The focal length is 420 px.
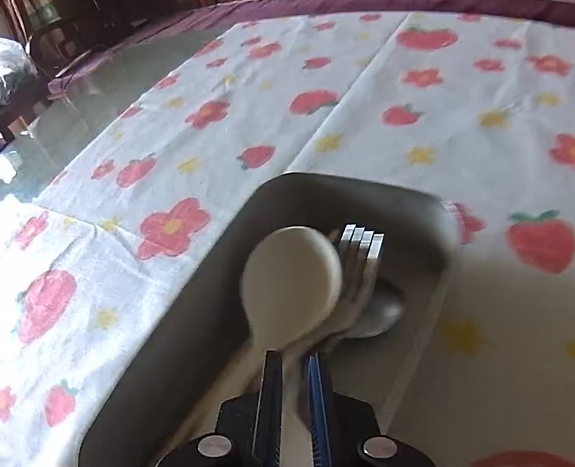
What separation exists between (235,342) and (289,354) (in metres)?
0.05

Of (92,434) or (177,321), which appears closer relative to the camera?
(92,434)

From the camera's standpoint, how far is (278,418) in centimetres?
8.9

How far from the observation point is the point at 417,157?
0.31m

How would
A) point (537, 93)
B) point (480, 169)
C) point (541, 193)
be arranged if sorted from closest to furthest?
point (541, 193)
point (480, 169)
point (537, 93)

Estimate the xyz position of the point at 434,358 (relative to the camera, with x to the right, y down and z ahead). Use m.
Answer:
(0.077, 0.065, 0.202)

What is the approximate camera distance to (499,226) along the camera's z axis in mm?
248

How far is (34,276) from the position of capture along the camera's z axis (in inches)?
13.91

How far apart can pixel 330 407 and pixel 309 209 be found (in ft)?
0.57

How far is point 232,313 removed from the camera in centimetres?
24.4

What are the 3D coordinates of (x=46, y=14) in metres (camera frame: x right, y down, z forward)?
(-1.089, -1.018, 1.464)

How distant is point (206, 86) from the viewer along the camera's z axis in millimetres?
528

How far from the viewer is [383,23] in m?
0.54

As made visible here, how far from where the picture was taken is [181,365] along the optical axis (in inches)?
8.37

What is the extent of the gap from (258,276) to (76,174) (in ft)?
1.19

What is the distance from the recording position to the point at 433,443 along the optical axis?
17.1 cm

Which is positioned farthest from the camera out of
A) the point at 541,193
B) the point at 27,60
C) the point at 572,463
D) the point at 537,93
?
the point at 27,60

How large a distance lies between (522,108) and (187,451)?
1.249 feet

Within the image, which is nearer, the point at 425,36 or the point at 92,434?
the point at 92,434

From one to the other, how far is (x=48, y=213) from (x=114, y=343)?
0.25 metres

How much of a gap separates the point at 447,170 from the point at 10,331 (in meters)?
0.40

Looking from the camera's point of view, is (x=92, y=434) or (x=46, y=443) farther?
(x=46, y=443)

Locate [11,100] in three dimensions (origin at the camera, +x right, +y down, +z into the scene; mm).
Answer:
(-1171, -588, 1420)
